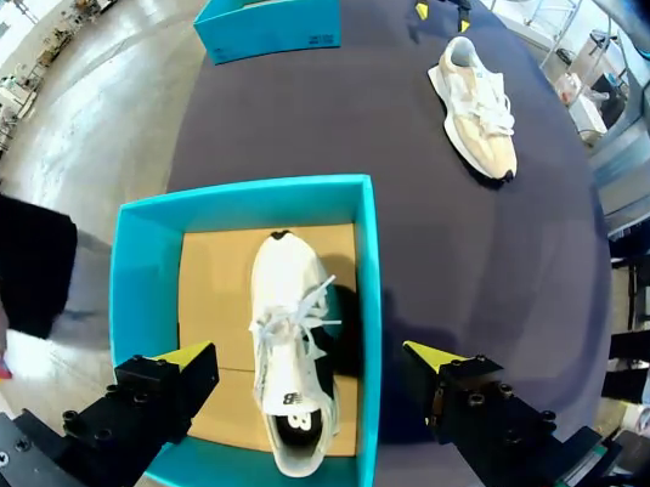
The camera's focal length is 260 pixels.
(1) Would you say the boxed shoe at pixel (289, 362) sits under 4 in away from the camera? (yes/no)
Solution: no
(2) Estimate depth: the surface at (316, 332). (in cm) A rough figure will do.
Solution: approx. 27 cm
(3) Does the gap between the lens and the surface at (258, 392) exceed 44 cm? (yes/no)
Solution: no
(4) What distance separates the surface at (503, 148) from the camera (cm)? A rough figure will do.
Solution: approx. 31 cm
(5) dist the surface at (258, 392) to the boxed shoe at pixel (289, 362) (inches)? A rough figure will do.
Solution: approx. 2 in
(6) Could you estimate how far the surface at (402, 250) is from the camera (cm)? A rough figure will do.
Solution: approx. 35 cm
